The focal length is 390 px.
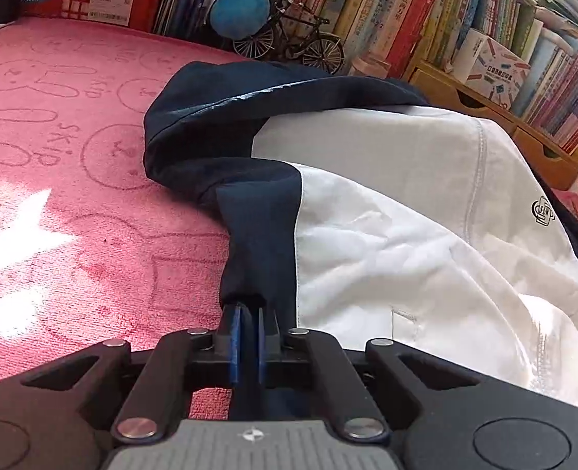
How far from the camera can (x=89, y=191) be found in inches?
7.54

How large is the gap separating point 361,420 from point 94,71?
1.171 feet

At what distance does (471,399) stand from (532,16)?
2.430 ft

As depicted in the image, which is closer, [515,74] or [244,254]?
[244,254]

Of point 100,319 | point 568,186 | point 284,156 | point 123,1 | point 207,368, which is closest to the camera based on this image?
point 207,368

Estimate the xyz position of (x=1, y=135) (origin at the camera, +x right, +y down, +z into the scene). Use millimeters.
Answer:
(-185, -64, 193)

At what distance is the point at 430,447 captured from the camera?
0.056 m

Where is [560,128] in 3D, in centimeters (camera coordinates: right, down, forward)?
(57.9, -21.3, 63.9)

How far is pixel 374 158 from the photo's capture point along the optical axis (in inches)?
10.65

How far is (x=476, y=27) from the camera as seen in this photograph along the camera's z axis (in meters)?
0.535

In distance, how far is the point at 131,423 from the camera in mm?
60

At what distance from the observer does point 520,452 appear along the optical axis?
1.99 inches

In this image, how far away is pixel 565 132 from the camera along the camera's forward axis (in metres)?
0.640

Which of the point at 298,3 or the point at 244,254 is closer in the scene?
the point at 244,254

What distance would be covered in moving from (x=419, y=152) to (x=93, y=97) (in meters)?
0.262

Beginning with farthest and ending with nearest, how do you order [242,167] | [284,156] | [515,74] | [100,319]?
[515,74]
[284,156]
[242,167]
[100,319]

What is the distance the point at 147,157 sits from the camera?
20.4 centimetres

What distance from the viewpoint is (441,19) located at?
1.719 feet

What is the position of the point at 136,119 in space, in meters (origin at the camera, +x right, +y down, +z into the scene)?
(-0.113, -0.087, 0.263)

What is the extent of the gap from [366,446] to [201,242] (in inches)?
6.13

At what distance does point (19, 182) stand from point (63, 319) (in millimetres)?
94

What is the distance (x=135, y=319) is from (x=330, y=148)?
17.1 centimetres
